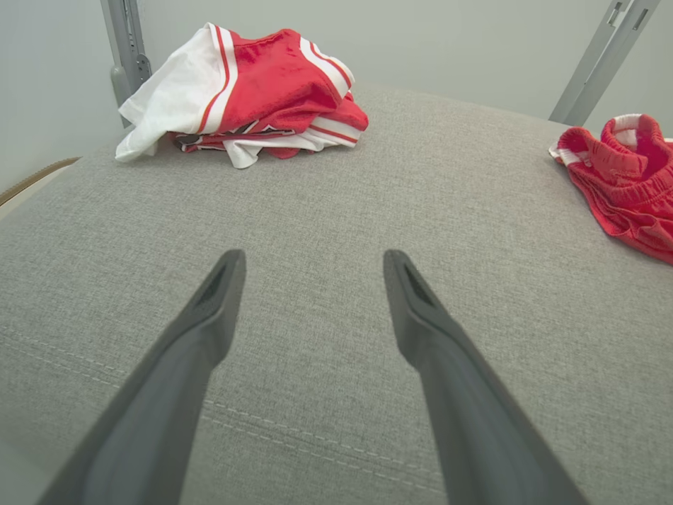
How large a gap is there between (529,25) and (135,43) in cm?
85.7

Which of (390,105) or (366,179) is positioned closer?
(366,179)

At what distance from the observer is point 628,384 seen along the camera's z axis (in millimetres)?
204

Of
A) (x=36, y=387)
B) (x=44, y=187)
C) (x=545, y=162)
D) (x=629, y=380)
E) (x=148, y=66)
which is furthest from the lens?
(x=148, y=66)

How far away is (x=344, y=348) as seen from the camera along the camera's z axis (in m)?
0.195

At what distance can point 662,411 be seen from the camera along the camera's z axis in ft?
0.647

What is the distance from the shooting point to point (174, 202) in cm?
24.2

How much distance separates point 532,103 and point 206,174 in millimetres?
753

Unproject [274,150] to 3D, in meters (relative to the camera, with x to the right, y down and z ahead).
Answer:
(-0.053, -0.088, 0.293)

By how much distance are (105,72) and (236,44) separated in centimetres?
59.5

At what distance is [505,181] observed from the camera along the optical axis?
0.313 metres

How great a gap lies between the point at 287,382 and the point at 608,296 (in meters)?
0.215

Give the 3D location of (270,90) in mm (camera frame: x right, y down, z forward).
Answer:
(-51, -126, 259)

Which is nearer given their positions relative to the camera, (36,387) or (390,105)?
(36,387)

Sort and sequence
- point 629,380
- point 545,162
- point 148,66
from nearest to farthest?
point 629,380
point 545,162
point 148,66

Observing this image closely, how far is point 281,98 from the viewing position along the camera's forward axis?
256 mm

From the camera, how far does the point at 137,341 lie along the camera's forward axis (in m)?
0.184

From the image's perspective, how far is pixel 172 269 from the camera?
0.207 metres

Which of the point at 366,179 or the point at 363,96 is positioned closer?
the point at 366,179

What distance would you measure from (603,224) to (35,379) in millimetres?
407

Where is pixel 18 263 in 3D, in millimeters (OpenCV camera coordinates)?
(-206, 8, 200)

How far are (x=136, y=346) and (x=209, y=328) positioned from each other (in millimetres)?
140

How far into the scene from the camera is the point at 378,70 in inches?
29.81
